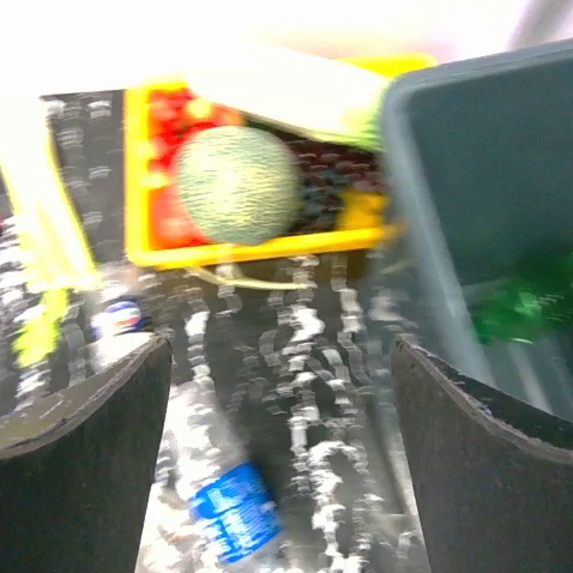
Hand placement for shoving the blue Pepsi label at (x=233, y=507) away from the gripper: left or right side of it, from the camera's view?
Right

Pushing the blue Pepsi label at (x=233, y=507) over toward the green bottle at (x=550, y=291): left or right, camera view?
Right

